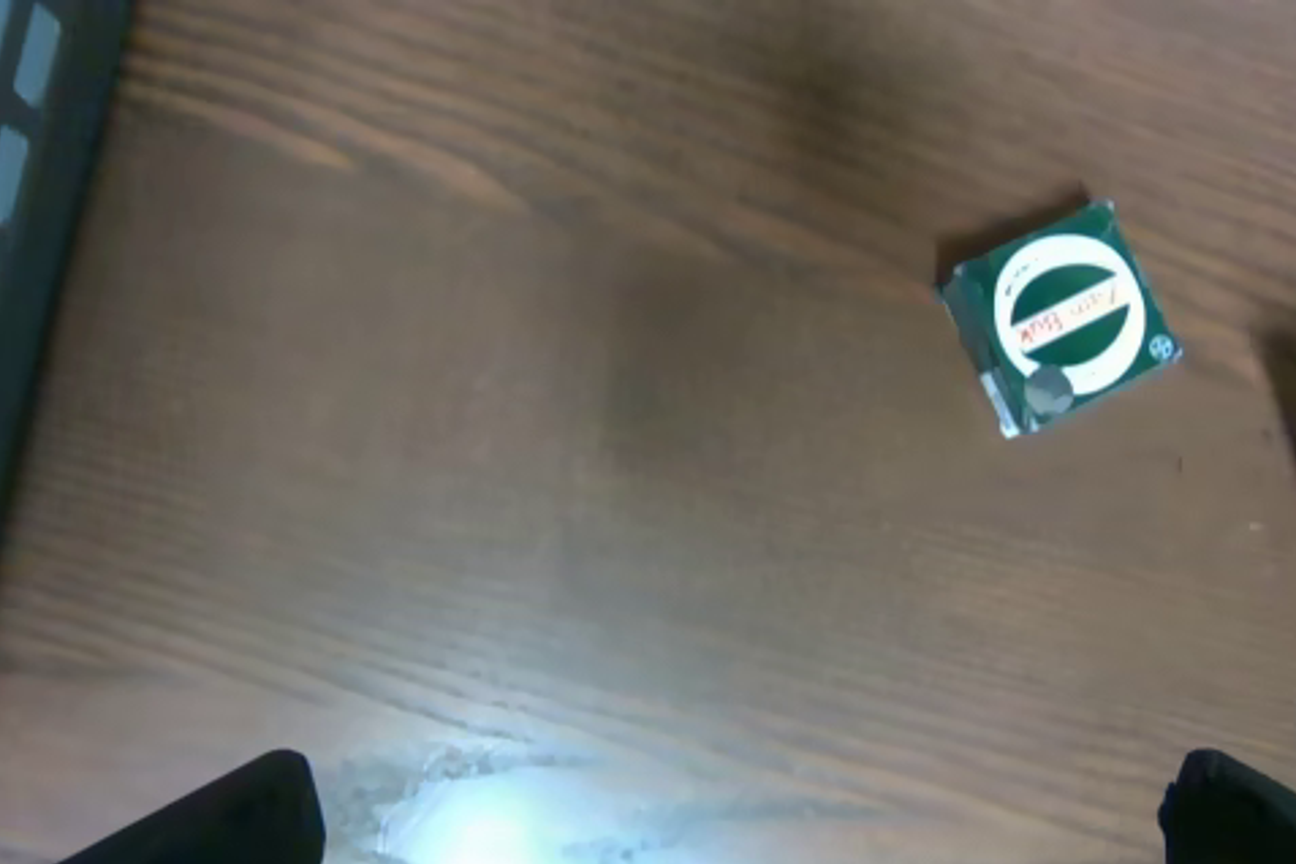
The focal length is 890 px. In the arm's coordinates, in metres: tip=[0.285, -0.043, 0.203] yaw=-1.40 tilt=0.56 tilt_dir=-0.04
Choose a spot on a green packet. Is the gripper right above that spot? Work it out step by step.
Green packet: at (1050, 302)
Going straight down, the gripper lands at: (650, 643)
Error right in the image ≈ 0.134 m
Error up in the image ≈ 0.119 m
Image right, in the arm's axes = (cos(yaw), sin(yaw)) = (cos(-1.40), sin(-1.40)) = (0.170, -0.985)
Image up, in the arm's axes = (-sin(yaw), cos(yaw)) = (0.985, 0.170)
Move = error right × image right + error up × image up = 0.134 × (0.170, -0.985) + 0.119 × (0.985, 0.170) = (0.140, -0.112) m
Goal = tip + move = (0.285, -0.043) + (0.140, -0.112) = (0.425, -0.155) m
Length of the move = √(0.140² + (-0.112)²) = 0.179 m
Lined up (within 0.02 m)? 0.179 ≥ 0.02, so no
